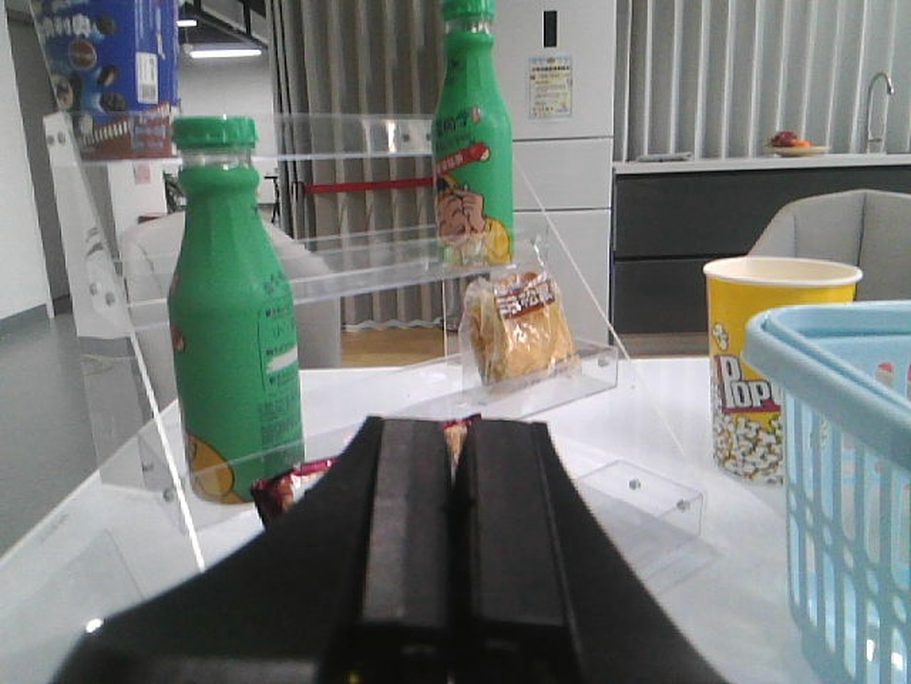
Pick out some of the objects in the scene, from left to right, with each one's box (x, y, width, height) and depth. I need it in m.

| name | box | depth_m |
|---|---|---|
| blue snack container | [31, 0, 147, 158] | 0.443 |
| green bottle | [168, 117, 135, 386] | 0.362 |
| dark red snack package | [251, 457, 85, 69] | 0.350 |
| green bottle | [431, 0, 83, 265] | 0.537 |
| packaged bread | [460, 271, 116, 114] | 0.514 |
| yellow popcorn bucket | [703, 256, 160, 228] | 0.591 |
| light blue plastic basket | [744, 301, 167, 383] | 0.307 |
| gray chair | [749, 190, 162, 111] | 1.538 |

